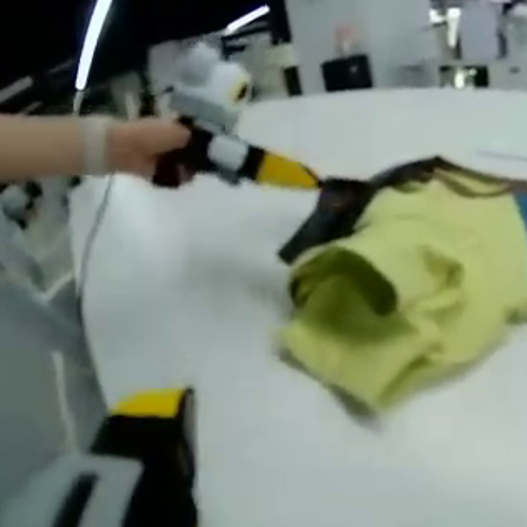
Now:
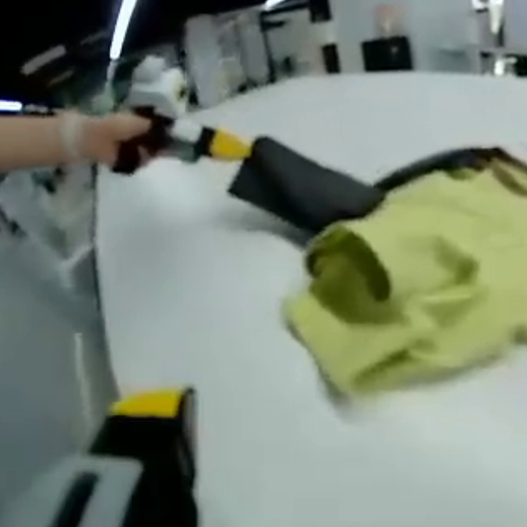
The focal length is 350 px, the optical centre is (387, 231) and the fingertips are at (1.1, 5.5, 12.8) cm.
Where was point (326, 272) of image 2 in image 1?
[315, 297]
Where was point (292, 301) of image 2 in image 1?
[283, 330]
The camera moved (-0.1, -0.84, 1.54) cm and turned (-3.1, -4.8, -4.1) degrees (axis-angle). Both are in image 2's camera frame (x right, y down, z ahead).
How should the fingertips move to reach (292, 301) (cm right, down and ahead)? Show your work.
Same point in image 1: (283, 330)
Lens distortion: too large to triangulate
Depth ≈ 26.0 cm
Right of the camera ≈ -7.3 cm
Down from the camera ≈ 5.4 cm
Offset = (right, down, depth) − fingertips = (-7.3, 5.4, 26.0) − (1.1, 5.5, 12.8) = (-8.4, -0.1, 13.2) cm
Is that point where the fingertips would close? no
